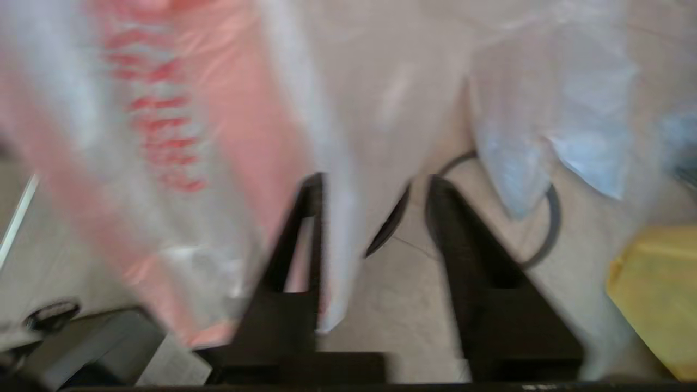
i need the depth for pixel column 165, row 371
(Unit: inches)
18

Can you tell how far pixel column 528, row 180 is from the camera? (Unit: inches)
25

please estimate depth for pixel column 596, row 87
(Unit: inches)
21

Let me check the distance from pixel column 599, row 311 to pixel column 165, row 371. (Unit: inches)
29

I'm wondering how far pixel column 426, row 281 is from pixel column 609, row 305. (Unit: inches)
13

Find the depth of pixel column 426, row 281. (Unit: inches)
28

Depth estimate for pixel column 609, row 305, please. (Unit: inches)
26

depth of pixel column 673, row 62
(Unit: inches)
29

